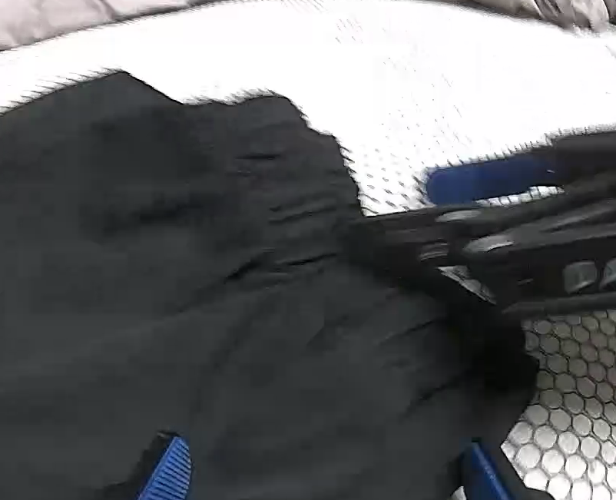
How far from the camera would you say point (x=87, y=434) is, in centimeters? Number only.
13.0
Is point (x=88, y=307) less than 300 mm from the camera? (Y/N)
Y
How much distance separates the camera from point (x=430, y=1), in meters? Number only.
0.654
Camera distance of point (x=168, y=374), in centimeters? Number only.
14.8
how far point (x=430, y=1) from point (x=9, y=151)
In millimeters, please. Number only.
654
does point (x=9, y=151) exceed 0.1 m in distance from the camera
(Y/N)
Y
